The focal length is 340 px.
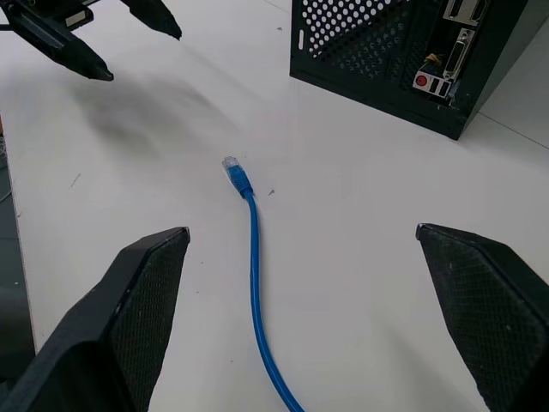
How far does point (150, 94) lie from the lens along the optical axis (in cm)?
33.5

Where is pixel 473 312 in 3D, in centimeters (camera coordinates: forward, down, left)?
(7.6, 2.4, -4.6)

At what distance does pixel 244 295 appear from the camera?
0.626 feet

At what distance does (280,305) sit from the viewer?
0.612 feet

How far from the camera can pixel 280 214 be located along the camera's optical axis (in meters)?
0.233

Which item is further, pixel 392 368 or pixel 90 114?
pixel 90 114

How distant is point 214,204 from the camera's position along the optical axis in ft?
0.786

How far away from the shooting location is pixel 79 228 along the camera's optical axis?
0.230 m

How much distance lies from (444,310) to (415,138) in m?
0.243

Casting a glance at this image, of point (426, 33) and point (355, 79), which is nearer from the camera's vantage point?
point (426, 33)

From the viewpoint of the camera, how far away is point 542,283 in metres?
0.066

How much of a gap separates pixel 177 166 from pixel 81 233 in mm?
84

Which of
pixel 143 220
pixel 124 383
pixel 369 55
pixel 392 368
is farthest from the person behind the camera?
pixel 369 55

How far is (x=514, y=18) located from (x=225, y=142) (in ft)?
0.733

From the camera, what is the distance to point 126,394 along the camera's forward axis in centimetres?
6.3

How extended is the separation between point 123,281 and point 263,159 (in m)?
0.214

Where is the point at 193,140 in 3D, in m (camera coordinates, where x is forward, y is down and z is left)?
(0.289, -0.056, 0.066)

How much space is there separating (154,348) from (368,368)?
0.120 metres

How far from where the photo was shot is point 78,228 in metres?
0.230

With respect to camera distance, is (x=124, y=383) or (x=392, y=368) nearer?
(x=124, y=383)

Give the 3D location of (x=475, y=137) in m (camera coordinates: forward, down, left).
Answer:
(0.298, -0.061, -0.183)

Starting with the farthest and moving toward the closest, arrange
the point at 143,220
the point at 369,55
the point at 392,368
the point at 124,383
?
the point at 369,55 > the point at 143,220 > the point at 392,368 > the point at 124,383
